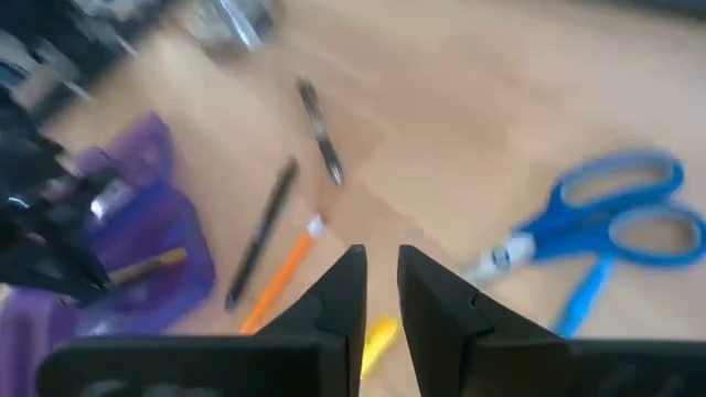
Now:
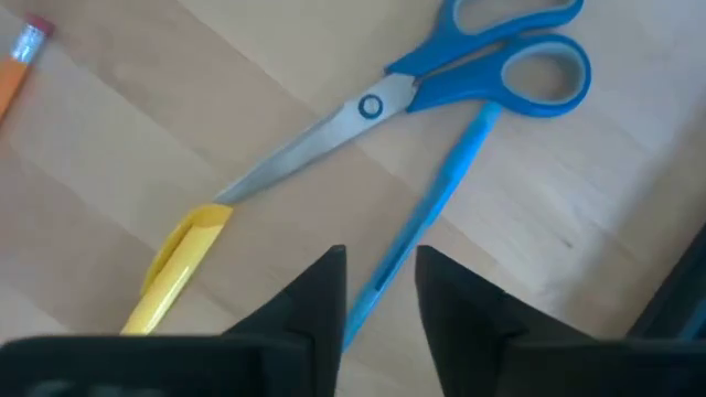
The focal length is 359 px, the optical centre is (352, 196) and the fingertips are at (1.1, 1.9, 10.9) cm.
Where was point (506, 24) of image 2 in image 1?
[612, 197]
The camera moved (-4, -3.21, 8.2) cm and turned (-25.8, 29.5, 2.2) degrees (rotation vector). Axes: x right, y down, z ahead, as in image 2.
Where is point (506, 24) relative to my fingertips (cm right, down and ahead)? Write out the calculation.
Match in image 1: (612, 197)
Lens distortion: small
Without the rotation = (612, 197) rotated by (25.8, -29.5, -2.2) degrees = (399, 32)
Parallax in x = 399 - 506 = -107 px
Pixels from centre = 399 - 352 = 47 px
Depth = (focal length · move right - pixels from centre · move ahead) / parallax = (359 · (-4) - 47 · 8.2) / (-107) = (-1436 - 385.4) / (-107) = -1821.4 / (-107) = 17.0 cm
Right of the camera = (x - centre x) · depth / focal length = (506 - 352) · 17.0 / 359 = 7.3 cm
Down from the camera = (y - centre y) · depth / focal length = (24 - 196) · 17.0 / 359 = -8.1 cm
Offset = (right, down, depth) - fingertips = (7.3, -8.1, 17.0) - (1.1, 1.9, 10.9) = (6.2, -10.0, 6.1) cm
Between the fingers? no
